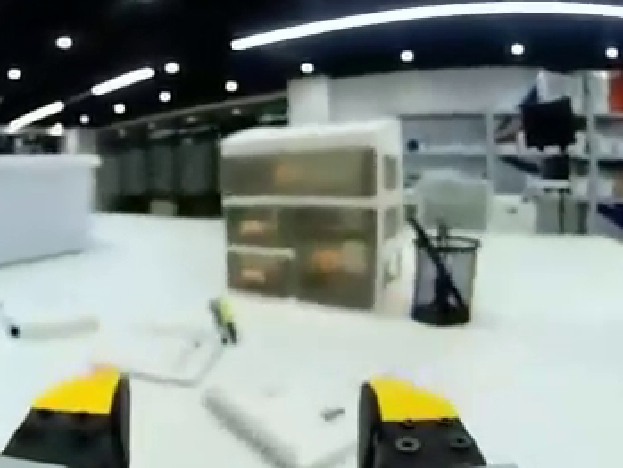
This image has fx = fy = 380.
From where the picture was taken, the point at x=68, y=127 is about 500.3 centimeters away.
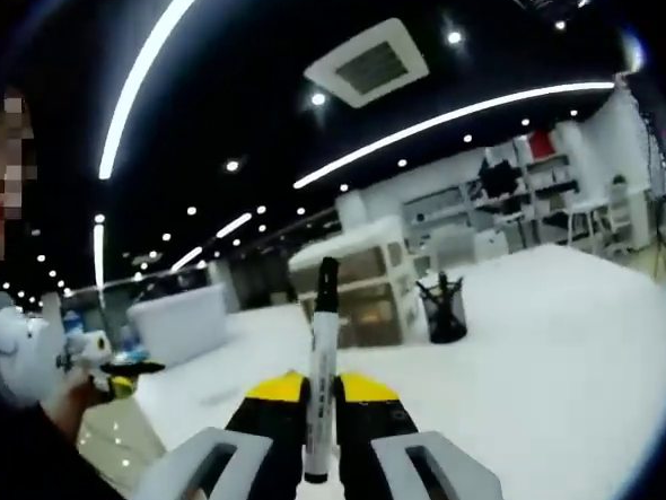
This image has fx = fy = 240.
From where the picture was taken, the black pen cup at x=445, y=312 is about 38.0 centimeters away.
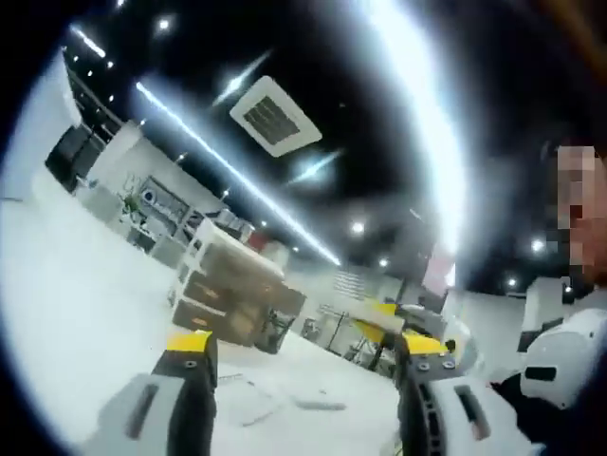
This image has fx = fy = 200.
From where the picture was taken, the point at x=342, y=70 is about 136.2 centimeters away.
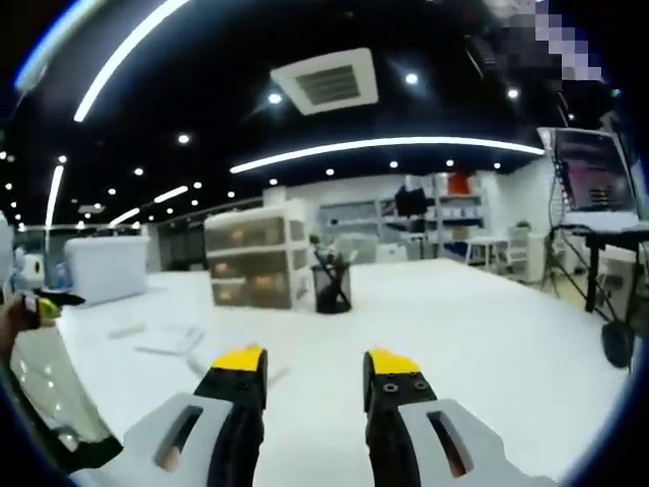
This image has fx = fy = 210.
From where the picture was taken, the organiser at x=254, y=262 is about 46.0 centimeters away.
